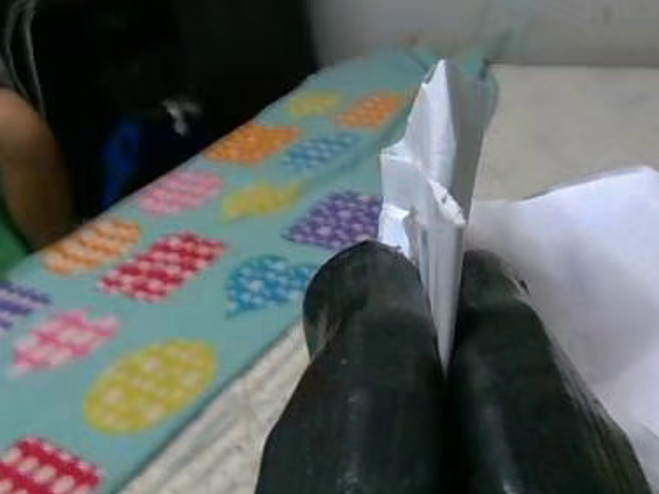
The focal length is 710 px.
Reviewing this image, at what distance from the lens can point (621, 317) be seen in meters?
0.105

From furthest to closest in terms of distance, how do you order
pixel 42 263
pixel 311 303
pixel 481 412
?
pixel 42 263 → pixel 311 303 → pixel 481 412

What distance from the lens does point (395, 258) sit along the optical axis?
0.090 metres

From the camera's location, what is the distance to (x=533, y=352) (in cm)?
6.7

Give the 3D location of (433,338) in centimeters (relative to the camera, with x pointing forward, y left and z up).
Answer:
(7.2, -1.1, -0.9)

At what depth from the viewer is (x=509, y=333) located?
7.0 cm

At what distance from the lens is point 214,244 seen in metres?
0.981

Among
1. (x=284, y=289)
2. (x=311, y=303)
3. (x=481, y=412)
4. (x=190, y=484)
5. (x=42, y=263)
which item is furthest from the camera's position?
(x=42, y=263)

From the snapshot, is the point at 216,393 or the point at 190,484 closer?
the point at 190,484

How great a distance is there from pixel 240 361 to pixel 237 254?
22.3 cm

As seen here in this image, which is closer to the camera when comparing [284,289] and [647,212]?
[647,212]

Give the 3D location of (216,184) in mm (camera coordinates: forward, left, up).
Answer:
(1147, 180, 99)

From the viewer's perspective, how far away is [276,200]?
105.6cm

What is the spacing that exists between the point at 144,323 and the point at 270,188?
0.327 meters

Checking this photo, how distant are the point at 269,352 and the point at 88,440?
19.3 centimetres

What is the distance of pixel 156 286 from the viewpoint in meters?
0.918

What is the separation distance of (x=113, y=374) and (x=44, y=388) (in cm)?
7.7

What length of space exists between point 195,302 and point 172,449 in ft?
0.772

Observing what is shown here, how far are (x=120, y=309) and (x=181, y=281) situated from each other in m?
0.081

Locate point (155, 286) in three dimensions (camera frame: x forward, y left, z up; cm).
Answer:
(91.9, 22.2, -5.0)

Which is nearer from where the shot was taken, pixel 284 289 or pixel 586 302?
pixel 586 302

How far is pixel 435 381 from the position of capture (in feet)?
0.217

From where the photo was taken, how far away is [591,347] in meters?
0.106
